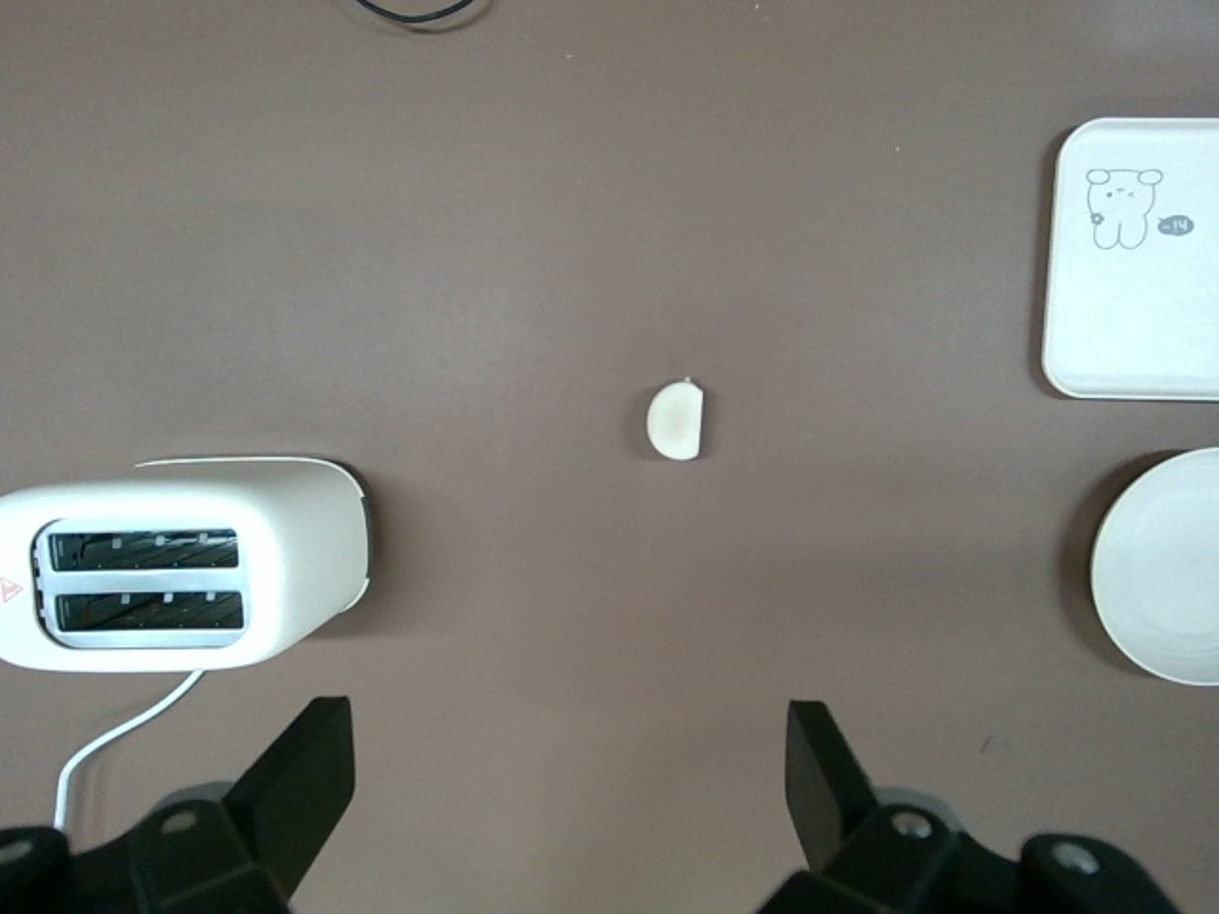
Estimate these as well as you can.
For moving the round cream plate at (1166, 564) to the bun, state the direction in the image: up or down.
up
In the image, is the bun up or down from the cream toaster?
up
Locate the round cream plate at (1166, 564) first; is the bun on its left or right side in the image?
left
Which horizontal direction does the cream toaster take toward the round cream plate at (1166, 564) in this image, right or left?
right
Is the bun narrow enough to fit between fingers that open to 3 cm?
No
